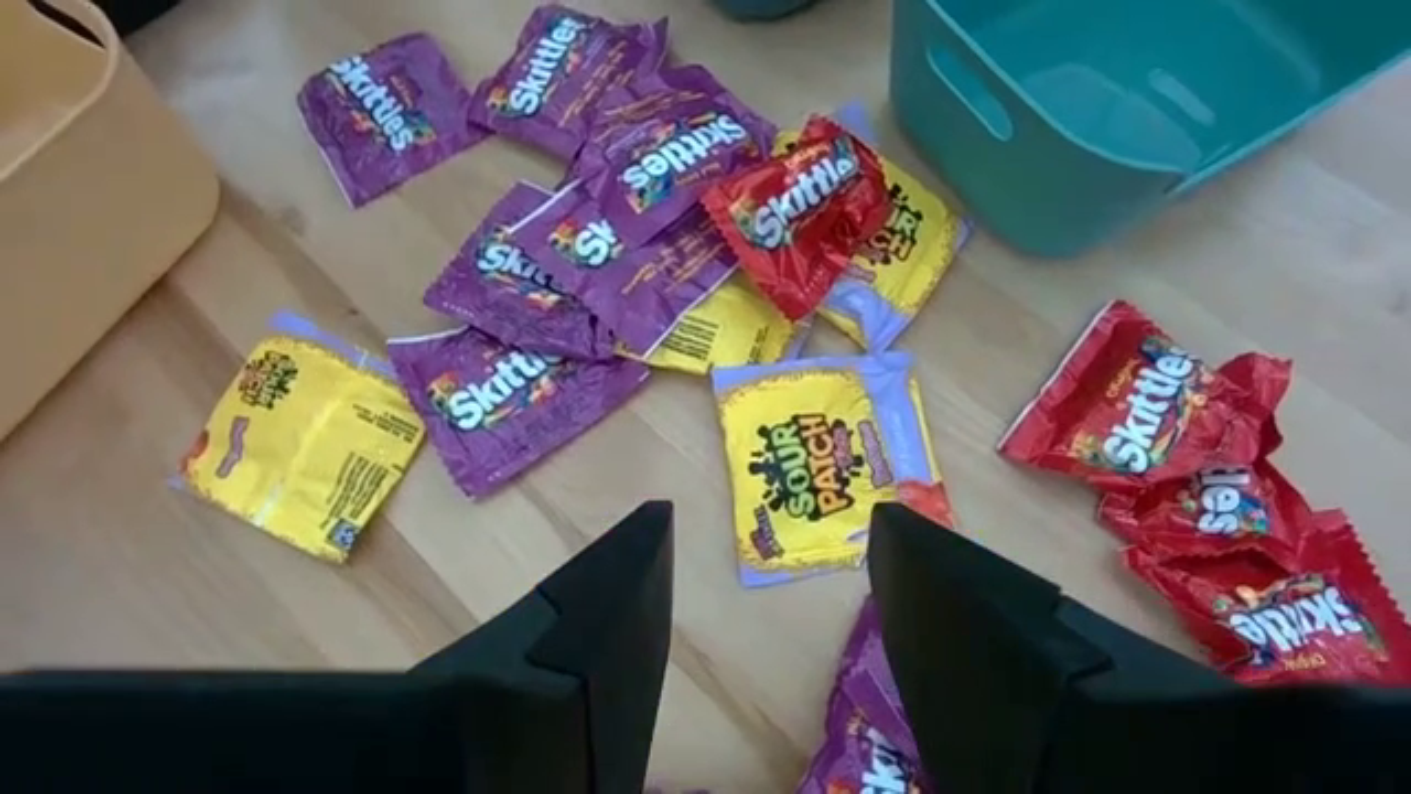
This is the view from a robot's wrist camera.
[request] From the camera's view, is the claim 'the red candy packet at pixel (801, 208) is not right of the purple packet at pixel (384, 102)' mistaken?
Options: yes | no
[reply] yes
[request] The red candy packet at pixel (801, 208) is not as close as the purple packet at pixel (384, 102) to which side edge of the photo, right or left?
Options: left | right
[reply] left
